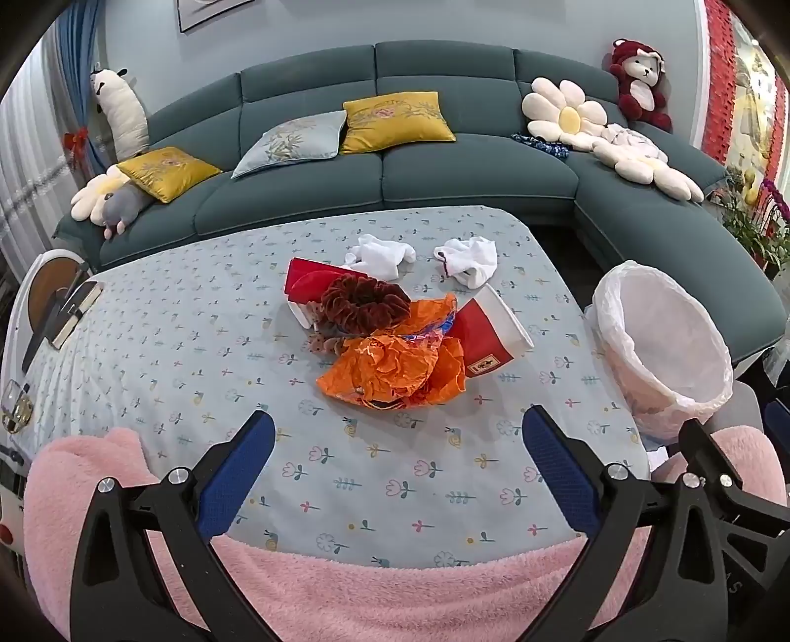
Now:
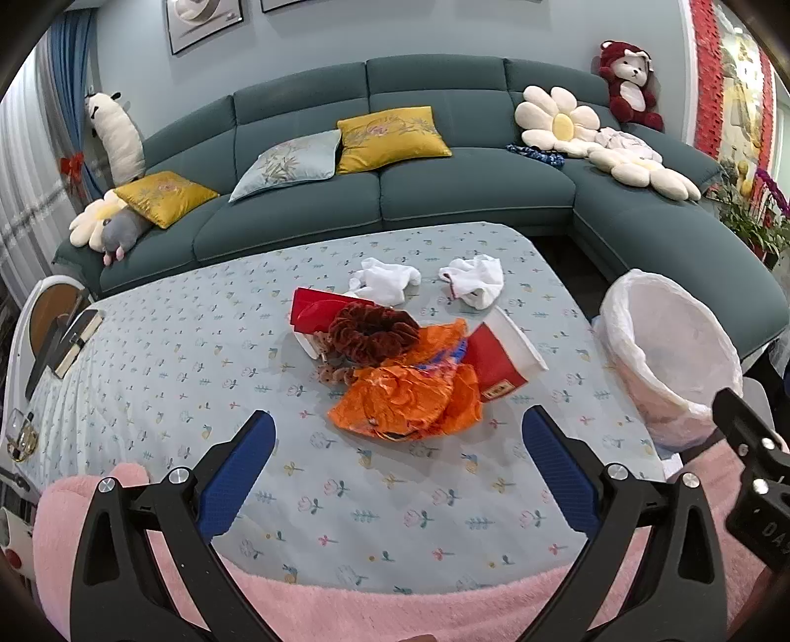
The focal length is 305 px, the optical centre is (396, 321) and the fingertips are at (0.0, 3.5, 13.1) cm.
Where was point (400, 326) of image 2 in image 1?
[391, 298]
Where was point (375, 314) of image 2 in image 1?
[367, 286]
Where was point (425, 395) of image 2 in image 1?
[411, 364]
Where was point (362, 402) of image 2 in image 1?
[350, 372]
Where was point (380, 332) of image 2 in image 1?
[372, 303]
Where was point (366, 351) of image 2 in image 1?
[356, 321]
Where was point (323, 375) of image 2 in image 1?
[314, 344]
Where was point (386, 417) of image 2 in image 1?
[373, 386]
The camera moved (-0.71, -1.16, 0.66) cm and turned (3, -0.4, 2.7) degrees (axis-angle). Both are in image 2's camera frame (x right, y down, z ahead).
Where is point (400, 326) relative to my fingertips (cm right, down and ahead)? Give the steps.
Same point in image 1: (391, 298)
Lens distortion: small
With the camera's turn undone = (391, 298) rotated by (-3, 0.4, -2.7) degrees = (392, 314)
Parallax in y = 314 − 326 = -12 px
Pixels from centre = 314 − 321 = -7 px
Depth = (focal length × move down − pixels from centre × move ahead) / parallax = (305 × (-1.16) − (-7) × 0.66) / (-12) = (-353.8 − (-4.62)) / (-12) = -349.18 / (-12) = 29.1 cm
Right of the camera = (x − centre x) × depth / focal length = (400 − 396) × 29.1 / 305 = 0.4 cm
Down from the camera = (y − centre y) × depth / focal length = (326 − 321) × 29.1 / 305 = 0.5 cm
Offset = (right, down, depth) − fingertips = (0.4, 0.5, 29.1) − (0.0, 3.5, 13.1) = (0.4, -3.0, 16.0) cm
Between the fingers? no
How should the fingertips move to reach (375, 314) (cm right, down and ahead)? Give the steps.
Same point in image 1: (367, 286)
Lens distortion: small
With the camera's turn undone = (367, 286) rotated by (-3, 0.4, -2.7) degrees = (368, 303)
Parallax in y = 303 − 314 = -11 px
Pixels from centre = 303 − 321 = -18 px
Depth = (focal length × move down − pixels from centre × move ahead) / parallax = (305 × (-1.16) − (-18) × 0.66) / (-11) = (-353.8 − (-11.88)) / (-11) = -341.92 / (-11) = 31.1 cm
Right of the camera = (x − centre x) × depth / focal length = (375 − 396) × 31.1 / 305 = -2.1 cm
Down from the camera = (y − centre y) × depth / focal length = (314 − 321) × 31.1 / 305 = -0.7 cm
Offset = (right, down, depth) − fingertips = (-2.1, -0.7, 31.1) − (0.0, 3.5, 13.1) = (-2.1, -4.2, 18.0) cm
Between the fingers? no
